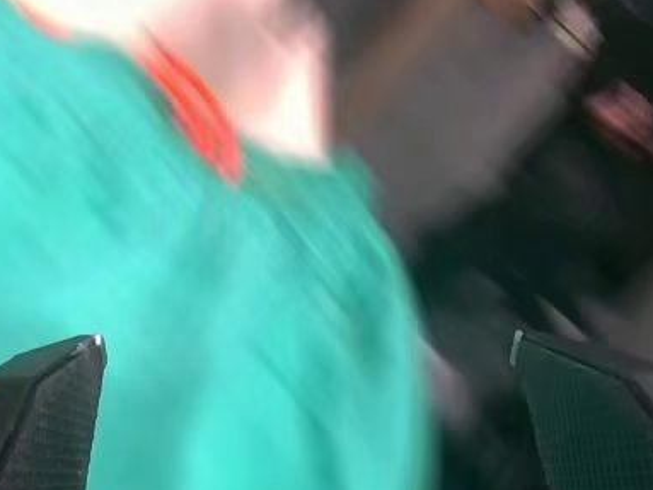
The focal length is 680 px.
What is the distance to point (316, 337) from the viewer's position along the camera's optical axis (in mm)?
259

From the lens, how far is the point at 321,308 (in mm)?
275

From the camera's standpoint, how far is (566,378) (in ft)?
0.306

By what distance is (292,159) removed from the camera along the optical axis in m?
0.342

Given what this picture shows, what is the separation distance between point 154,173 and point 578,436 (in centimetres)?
20.4

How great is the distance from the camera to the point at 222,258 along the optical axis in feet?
0.827

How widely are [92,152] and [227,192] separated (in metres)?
0.063

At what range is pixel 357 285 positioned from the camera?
0.999 ft

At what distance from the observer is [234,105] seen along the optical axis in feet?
1.108

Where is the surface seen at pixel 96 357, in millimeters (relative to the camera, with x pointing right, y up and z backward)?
(-35, -17, -97)

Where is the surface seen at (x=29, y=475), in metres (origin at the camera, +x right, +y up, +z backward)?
(-0.032, -0.025, -0.067)

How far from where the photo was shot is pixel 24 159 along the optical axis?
21.3cm

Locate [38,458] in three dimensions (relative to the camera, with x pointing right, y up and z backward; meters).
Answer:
(-0.032, -0.024, -0.070)

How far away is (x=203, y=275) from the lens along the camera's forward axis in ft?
0.782
